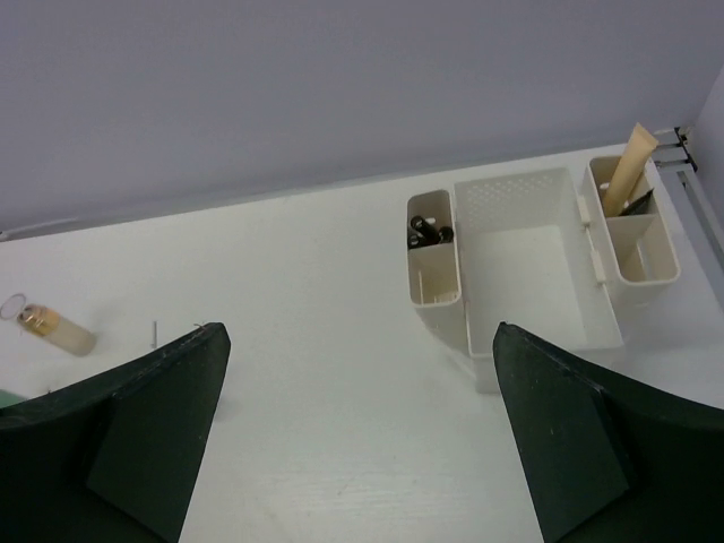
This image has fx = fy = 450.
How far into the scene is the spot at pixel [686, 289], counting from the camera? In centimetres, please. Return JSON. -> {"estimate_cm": 45.2}
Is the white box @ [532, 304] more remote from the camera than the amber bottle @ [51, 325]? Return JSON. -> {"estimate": false}
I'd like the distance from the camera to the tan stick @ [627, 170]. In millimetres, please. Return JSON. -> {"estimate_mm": 376}
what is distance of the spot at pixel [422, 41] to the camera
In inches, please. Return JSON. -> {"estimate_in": 19.3}
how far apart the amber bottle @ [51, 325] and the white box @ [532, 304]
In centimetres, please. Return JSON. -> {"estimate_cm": 58.1}
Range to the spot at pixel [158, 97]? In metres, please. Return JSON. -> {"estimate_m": 0.566}
